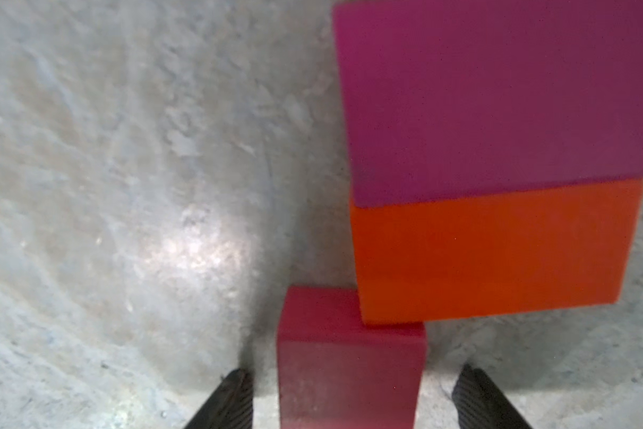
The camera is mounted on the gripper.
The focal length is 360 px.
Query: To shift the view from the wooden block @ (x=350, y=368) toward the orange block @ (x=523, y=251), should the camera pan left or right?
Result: right
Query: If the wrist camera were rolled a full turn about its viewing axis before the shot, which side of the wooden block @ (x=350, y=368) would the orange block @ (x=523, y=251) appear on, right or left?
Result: right
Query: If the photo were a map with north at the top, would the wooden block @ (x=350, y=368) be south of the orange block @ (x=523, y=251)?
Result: yes
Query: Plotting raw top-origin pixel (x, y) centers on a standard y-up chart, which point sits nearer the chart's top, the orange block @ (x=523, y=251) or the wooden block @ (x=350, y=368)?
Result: the wooden block
